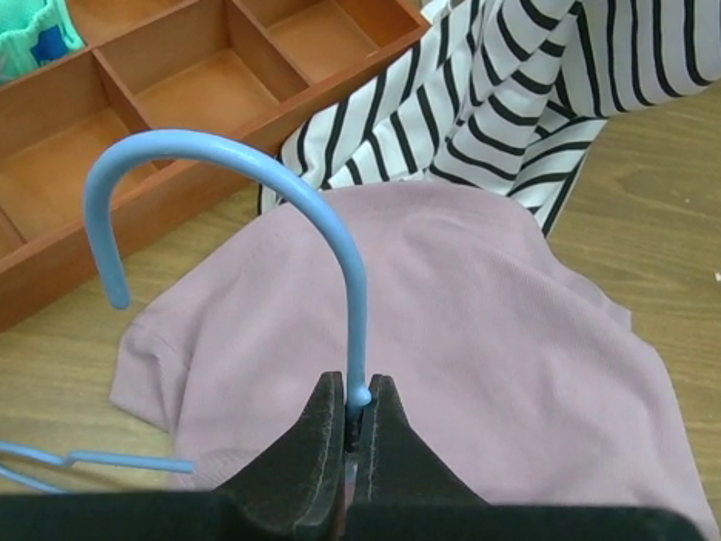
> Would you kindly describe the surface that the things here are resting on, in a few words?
A brown wood-grain surface
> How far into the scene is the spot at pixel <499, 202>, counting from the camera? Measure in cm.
Around 33.6 cm.
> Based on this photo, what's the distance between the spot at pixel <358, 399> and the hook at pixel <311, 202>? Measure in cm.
Around 4.4 cm.
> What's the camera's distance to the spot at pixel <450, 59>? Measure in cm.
Around 32.5 cm.
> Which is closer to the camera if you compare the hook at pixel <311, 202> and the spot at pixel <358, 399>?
The hook at pixel <311, 202>.
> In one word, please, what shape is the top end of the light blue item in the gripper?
Hooked
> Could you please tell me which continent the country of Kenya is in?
Kenya is in Africa.
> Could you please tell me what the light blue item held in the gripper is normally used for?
It looks like a clothes hanger, which is normally used for hanging up clothes.
